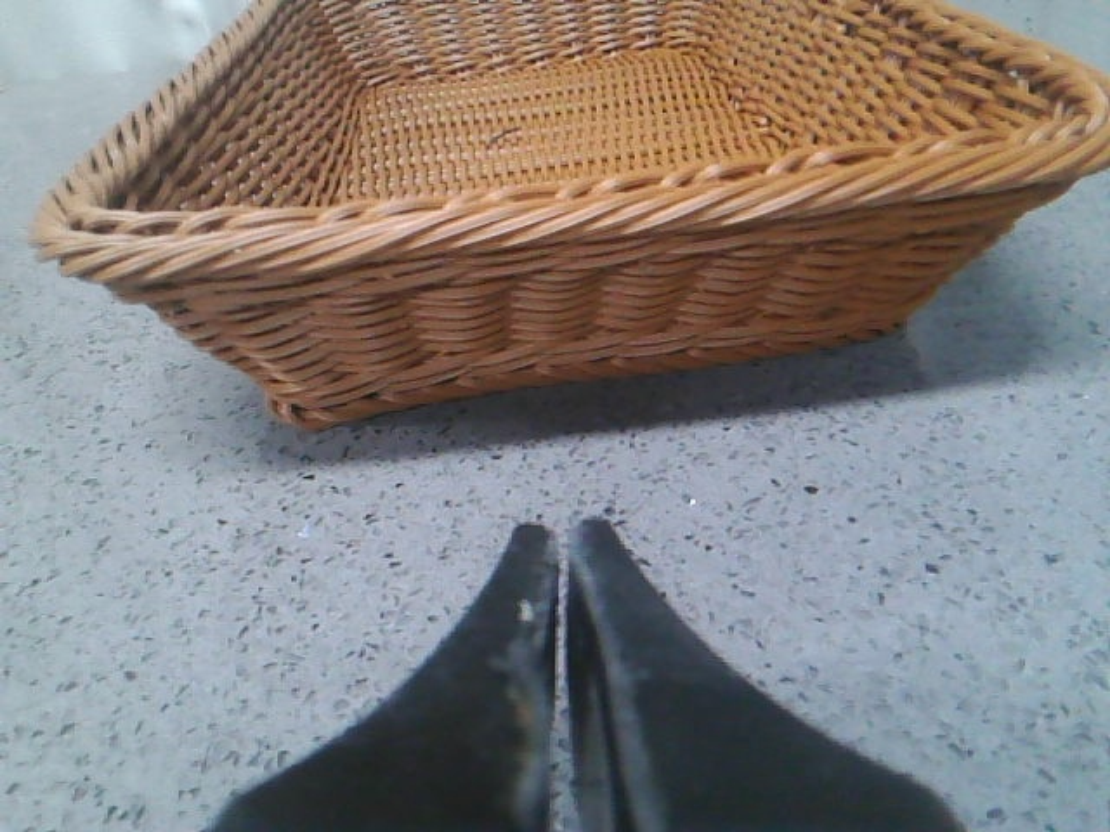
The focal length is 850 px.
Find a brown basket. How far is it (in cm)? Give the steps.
Position in the image: (557, 297)
Edge pixels: (39, 214), (1024, 214)
Size in pixels = 1024 − 39 = 985 px
Physical size ≈ 20.9 cm
Depth = focal length × physical size / size in pixels = 850 × 20.9 / 985 = 18.0 cm
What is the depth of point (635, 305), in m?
0.196
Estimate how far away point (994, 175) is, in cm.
16.7
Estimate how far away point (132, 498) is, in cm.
21.3
